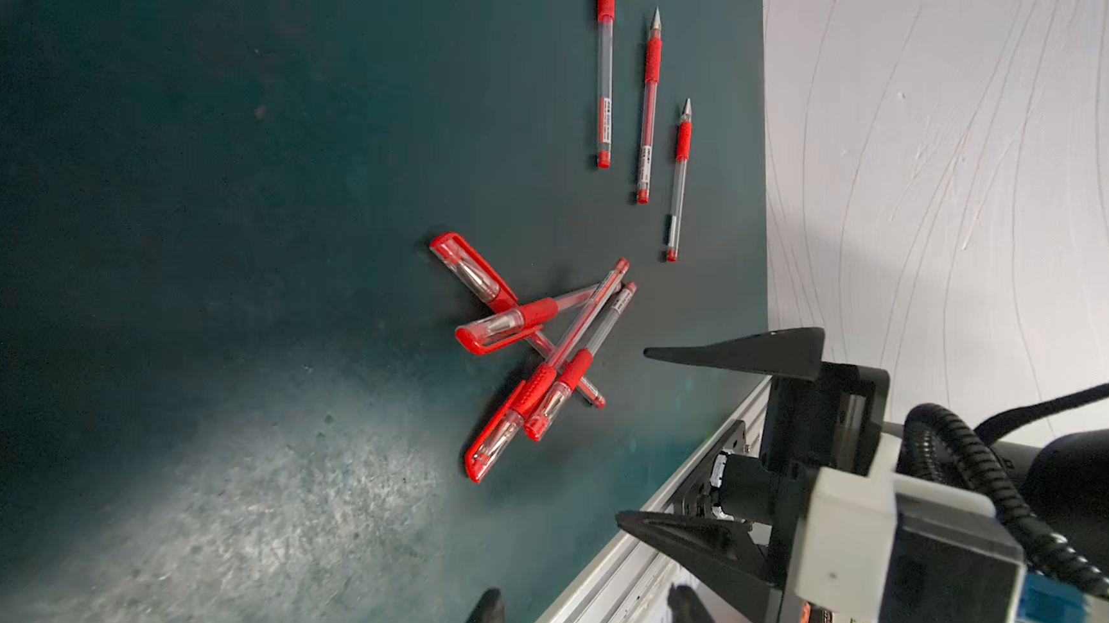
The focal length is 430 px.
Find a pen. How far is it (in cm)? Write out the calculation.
Position in the image: (685, 119)
Endpoints: (671, 261), (688, 99)
Span in the image = √((688 - 671)² + (261 - 99)²) = 163 px
Actual span ≈ 13.8 cm
Distance = focal length · actual span / span in the image = 430 · 13.8 / 163 = 36.4 cm
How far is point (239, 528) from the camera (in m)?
0.135
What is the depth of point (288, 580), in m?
0.147
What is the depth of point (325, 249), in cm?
15.1
